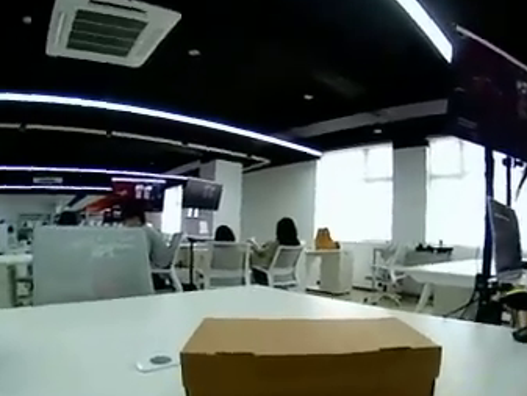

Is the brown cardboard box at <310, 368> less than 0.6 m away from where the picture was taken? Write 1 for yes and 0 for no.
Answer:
1
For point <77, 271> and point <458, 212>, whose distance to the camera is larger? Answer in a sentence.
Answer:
Of the two, point <77, 271> and point <458, 212>, the farther is point <458, 212>.
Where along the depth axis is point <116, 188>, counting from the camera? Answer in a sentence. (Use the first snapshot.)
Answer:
The z-distance from the camera to point <116, 188> is 3.35 m.
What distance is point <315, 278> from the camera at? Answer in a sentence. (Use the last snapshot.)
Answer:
The picture puts point <315, 278> at a depth of 5.22 m.
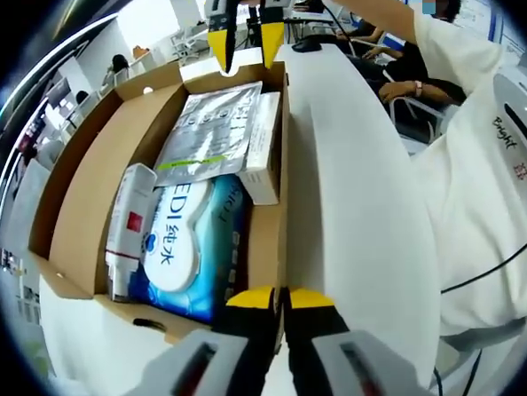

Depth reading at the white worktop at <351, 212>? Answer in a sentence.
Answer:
From the viewpoint of this photo, the white worktop at <351, 212> is 0.19 m away.
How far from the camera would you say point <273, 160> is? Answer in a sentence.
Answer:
The range from the camera to point <273, 160> is 0.16 m.
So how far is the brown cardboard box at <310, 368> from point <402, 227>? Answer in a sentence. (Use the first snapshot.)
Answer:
The vector from the brown cardboard box at <310, 368> to point <402, 227> has a length of 5.19 m.
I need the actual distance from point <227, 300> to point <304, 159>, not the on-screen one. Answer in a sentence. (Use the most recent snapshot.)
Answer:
A straight line from point <227, 300> to point <304, 159> would be 0.18 m long.
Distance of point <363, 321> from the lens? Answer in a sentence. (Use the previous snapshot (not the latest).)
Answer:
The scene depth at point <363, 321> is 0.44 m.
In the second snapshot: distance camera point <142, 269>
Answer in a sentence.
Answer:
From where the picture was taken, point <142, 269> is about 0.13 m away.
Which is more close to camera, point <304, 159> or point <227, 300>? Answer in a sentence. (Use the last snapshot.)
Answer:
From the camera's viewpoint, the closer of point <304, 159> and point <227, 300> is point <227, 300>.
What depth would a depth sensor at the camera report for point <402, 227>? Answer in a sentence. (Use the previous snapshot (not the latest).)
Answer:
The camera's distance to point <402, 227> comes out to 5.01 m.
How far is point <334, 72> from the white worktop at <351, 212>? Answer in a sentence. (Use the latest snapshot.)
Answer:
Point <334, 72> and the white worktop at <351, 212> are 0.36 m apart.
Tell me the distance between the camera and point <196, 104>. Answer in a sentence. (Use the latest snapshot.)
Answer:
Relative to the camera, point <196, 104> sits at a depth of 0.22 m.
